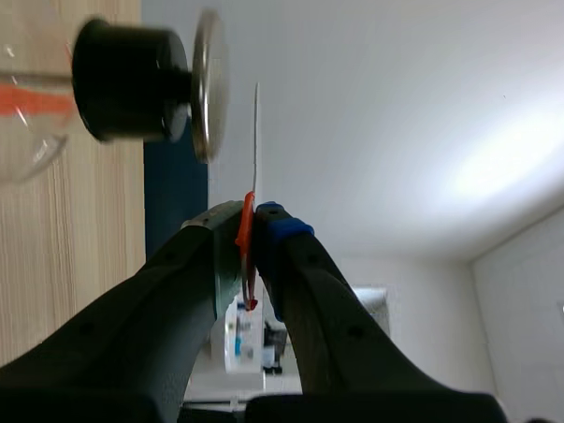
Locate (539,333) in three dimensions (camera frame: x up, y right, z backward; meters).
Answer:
(-0.729, 1.536, -2.146)

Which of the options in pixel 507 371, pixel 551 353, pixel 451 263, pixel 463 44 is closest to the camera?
pixel 463 44

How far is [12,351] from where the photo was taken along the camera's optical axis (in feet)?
0.84

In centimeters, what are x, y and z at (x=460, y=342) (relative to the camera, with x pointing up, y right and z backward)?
(-95.7, 130.0, -263.5)

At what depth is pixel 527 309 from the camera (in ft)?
7.40

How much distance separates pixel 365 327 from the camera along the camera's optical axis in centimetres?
6.8

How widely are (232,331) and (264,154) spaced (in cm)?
136.1

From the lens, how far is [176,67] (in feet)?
0.39

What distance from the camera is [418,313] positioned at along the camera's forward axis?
8.955 ft

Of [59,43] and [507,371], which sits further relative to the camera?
[507,371]

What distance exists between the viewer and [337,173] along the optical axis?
175.8 centimetres

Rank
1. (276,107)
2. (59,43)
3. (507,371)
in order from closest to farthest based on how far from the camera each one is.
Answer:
(59,43)
(276,107)
(507,371)

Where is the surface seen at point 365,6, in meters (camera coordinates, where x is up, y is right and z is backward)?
(0.547, 0.222, -0.956)

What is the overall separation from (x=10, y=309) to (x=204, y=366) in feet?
7.54

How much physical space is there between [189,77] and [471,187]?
1990 millimetres

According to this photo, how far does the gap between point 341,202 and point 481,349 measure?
1.63 metres

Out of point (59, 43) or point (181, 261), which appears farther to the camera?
point (59, 43)

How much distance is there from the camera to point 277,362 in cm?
265.5

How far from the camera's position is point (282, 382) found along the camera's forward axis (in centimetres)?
248.3

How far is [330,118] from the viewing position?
139.3 cm

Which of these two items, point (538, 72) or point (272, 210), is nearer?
point (272, 210)

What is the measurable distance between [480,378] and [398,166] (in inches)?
72.20

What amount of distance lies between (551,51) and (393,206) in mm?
1091
